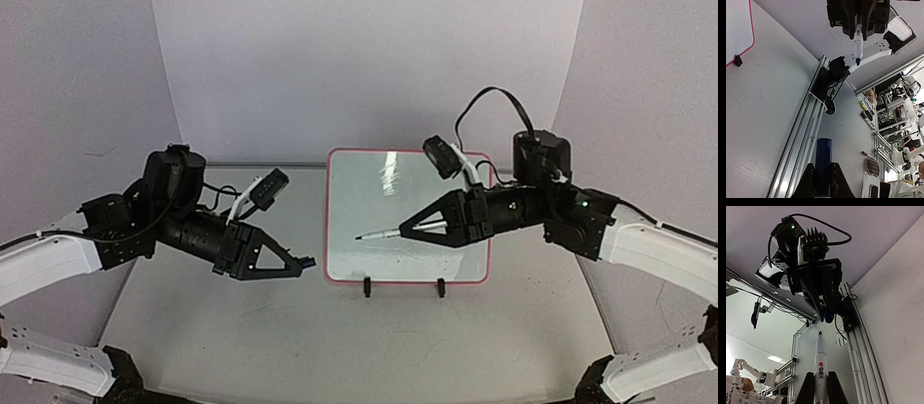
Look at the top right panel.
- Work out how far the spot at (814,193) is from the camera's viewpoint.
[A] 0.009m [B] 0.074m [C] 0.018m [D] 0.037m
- B
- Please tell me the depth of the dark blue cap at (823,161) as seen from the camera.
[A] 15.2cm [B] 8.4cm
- B
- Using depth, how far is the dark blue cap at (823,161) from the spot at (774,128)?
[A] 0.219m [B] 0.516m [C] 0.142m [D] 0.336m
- D
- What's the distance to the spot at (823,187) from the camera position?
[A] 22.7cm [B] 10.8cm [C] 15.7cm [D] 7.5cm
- D
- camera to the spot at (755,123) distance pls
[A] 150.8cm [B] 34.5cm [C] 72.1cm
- B
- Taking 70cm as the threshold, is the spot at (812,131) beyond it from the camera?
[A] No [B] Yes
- A
